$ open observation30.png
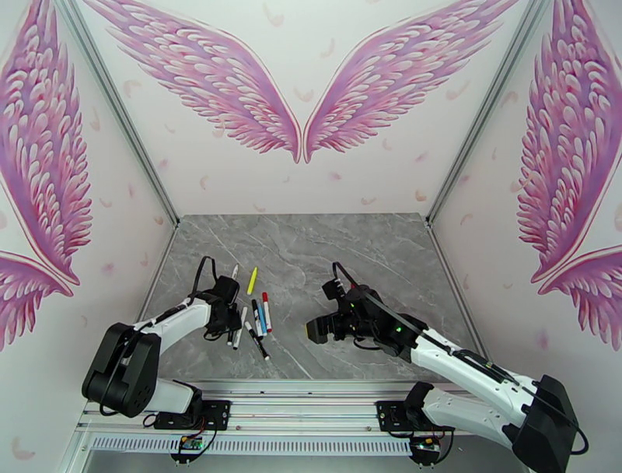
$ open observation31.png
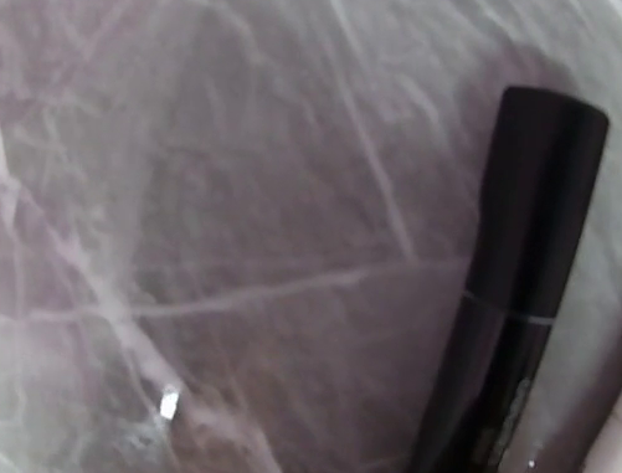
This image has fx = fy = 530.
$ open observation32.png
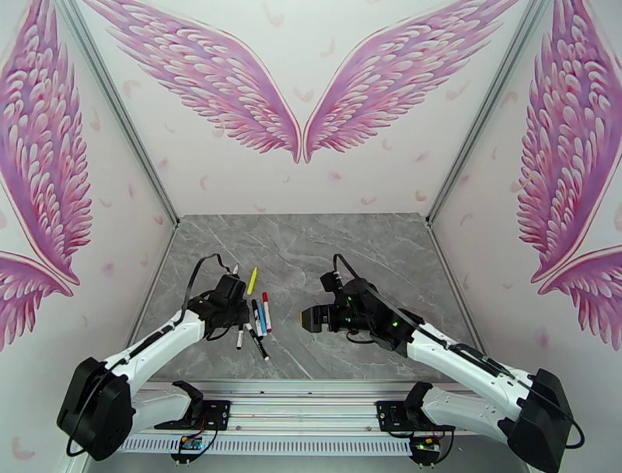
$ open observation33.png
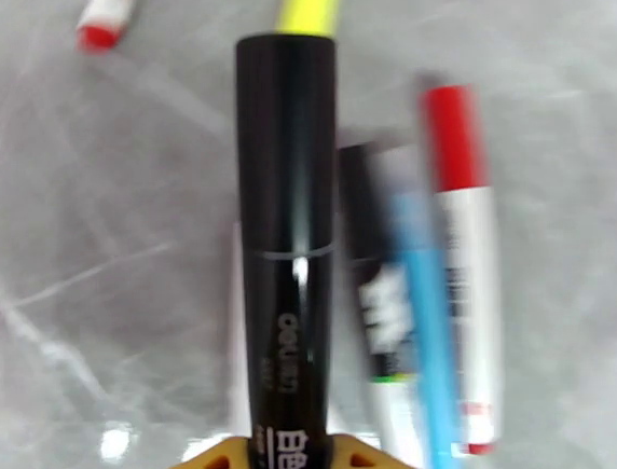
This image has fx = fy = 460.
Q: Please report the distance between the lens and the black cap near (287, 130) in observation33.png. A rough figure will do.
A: 2 inches
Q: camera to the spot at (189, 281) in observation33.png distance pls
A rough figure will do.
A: 6 inches
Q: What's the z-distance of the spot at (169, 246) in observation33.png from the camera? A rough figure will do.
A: 6 inches
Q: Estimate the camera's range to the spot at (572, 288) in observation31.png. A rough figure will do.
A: 3 inches
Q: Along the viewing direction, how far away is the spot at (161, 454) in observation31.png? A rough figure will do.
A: 3 inches
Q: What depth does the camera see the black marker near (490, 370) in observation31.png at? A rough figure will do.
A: 3 inches
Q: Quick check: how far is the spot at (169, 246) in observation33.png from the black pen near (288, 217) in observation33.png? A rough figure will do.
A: 4 inches
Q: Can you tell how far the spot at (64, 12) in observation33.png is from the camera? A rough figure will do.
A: 6 inches
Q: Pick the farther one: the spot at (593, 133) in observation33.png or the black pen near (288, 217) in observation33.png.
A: the spot at (593, 133) in observation33.png
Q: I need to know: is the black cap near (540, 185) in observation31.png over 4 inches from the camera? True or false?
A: false
